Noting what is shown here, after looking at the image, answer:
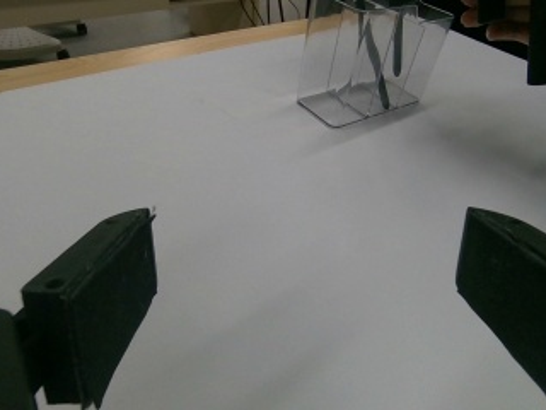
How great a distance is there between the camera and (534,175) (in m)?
0.313

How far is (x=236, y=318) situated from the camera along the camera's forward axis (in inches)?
7.64

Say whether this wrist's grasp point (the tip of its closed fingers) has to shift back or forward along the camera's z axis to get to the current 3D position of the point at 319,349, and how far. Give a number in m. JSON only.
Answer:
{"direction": "forward", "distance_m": 0.073}

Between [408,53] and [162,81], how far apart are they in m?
0.235

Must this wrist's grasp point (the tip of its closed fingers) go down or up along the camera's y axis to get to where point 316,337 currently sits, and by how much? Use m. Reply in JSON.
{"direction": "down", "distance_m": 0.061}

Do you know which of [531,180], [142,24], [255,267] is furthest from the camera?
[142,24]

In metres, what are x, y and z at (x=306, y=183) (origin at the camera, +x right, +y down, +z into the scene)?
(0.025, -0.016, 0.278)

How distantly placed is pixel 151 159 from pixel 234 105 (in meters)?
0.108

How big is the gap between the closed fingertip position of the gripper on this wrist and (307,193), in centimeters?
15.8

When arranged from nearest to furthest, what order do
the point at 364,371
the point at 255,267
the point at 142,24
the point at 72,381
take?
1. the point at 72,381
2. the point at 364,371
3. the point at 255,267
4. the point at 142,24

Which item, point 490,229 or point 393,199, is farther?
point 393,199

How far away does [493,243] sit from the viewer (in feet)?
0.277

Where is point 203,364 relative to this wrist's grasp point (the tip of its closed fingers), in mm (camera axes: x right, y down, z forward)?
(-41, 68, 61)

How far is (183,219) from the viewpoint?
240mm

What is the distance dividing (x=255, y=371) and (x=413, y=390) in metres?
0.076

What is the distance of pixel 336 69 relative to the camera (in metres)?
0.306

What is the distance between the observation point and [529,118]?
38.6 centimetres

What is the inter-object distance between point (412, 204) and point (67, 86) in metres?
0.326

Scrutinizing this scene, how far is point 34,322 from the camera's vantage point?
60 millimetres

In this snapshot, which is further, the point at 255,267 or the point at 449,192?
the point at 449,192

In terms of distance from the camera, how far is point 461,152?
329mm

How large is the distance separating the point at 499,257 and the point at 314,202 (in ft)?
0.599

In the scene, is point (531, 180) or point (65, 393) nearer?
point (65, 393)

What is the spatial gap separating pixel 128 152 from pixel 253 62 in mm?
205

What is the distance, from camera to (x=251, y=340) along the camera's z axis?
0.186 metres

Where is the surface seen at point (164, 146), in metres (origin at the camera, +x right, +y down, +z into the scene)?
(-0.087, -0.047, 0.296)

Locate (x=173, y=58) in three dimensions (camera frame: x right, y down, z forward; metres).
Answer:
(-0.112, -0.163, 0.411)
